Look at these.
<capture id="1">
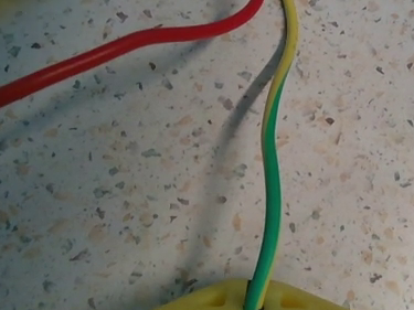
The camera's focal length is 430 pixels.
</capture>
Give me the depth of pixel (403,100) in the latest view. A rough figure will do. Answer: 11 centimeters
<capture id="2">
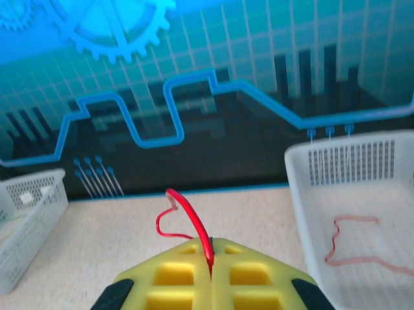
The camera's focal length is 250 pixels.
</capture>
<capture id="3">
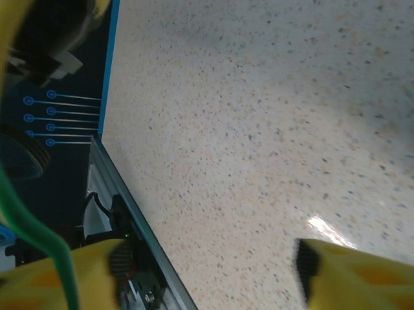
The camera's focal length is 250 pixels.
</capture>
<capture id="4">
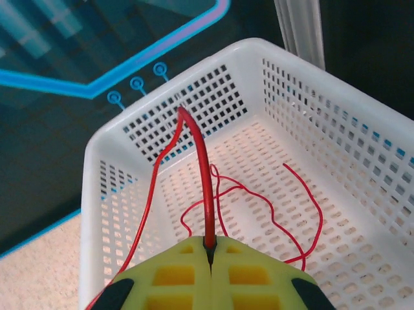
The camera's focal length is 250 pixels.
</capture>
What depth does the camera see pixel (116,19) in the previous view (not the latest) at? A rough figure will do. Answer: 45 centimeters
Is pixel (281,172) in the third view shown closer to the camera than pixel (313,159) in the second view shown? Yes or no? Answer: yes
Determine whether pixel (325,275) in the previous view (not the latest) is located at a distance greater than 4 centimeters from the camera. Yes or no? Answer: yes
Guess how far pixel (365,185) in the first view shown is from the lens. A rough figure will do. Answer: 10 centimeters
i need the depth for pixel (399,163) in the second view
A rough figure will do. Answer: 50 centimeters
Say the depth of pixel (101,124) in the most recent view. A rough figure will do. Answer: 36 centimeters
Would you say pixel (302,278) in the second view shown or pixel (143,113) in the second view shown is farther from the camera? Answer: pixel (143,113) in the second view shown
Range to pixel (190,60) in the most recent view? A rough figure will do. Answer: 34 centimeters
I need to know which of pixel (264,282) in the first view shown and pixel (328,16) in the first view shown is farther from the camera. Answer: pixel (328,16) in the first view shown
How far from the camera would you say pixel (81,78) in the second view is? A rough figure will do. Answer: 56 centimeters
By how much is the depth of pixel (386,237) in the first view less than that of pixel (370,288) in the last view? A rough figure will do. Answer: 10 centimeters
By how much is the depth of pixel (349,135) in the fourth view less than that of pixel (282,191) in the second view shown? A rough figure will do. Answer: 37 centimeters
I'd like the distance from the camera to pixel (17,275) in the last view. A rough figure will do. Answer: 39 centimeters
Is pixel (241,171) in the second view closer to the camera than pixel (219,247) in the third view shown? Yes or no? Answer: no
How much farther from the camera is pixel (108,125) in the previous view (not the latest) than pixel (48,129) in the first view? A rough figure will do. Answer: 39 centimeters
